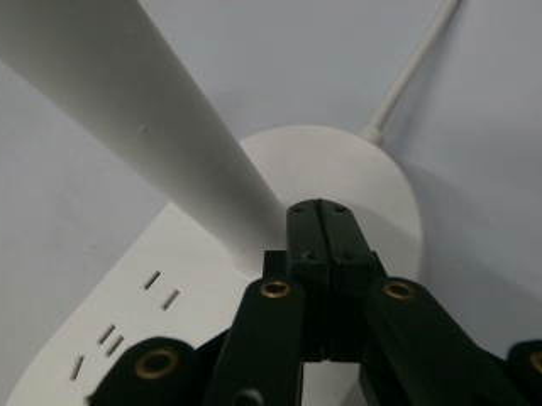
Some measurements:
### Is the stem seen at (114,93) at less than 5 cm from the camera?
No.

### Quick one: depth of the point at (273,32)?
23.4 cm.

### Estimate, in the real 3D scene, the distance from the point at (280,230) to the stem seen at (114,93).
4.8 cm.

